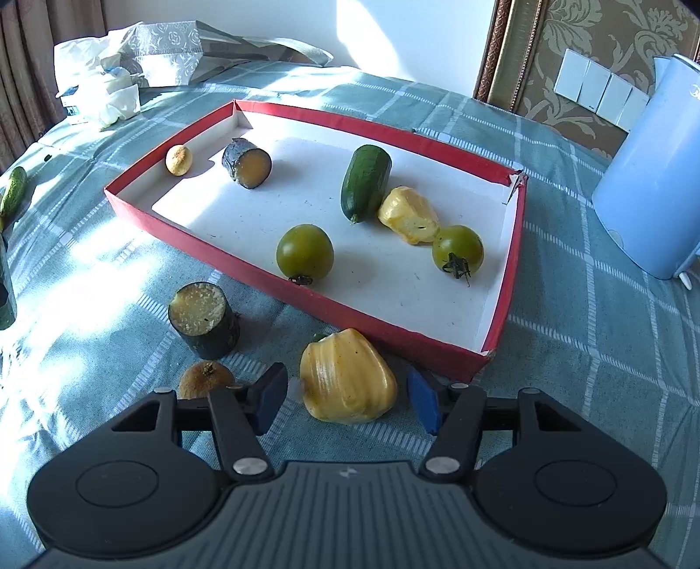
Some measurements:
<question>In the actual world, pixel (430, 315) is how far from pixel (139, 78) in m? Roughly is fine.</question>
<answer>0.63 meters</answer>
<question>Distance of pixel (139, 78) from the lens in m? Roughly is fine.</question>
<answer>0.41 meters</answer>
<question>From where this photo was taken, how far away is pixel (415, 244) in m? Roughly is fine.</question>
<answer>0.23 meters</answer>
<question>checking depth order, pixel (467, 94) or pixel (68, 250) nearer the camera?</question>
<answer>pixel (68, 250)</answer>
<question>So how far away from us is pixel (430, 315) in this picture in m? Roughly is fine.</question>
<answer>0.20 meters</answer>
<question>Give me the depth of pixel (535, 307). Use m. Roughly is fine.</question>
<answer>0.21 meters</answer>
<question>What is the distance between the camera and pixel (479, 321) in m? Roughly is fine.</question>
<answer>0.19 meters</answer>
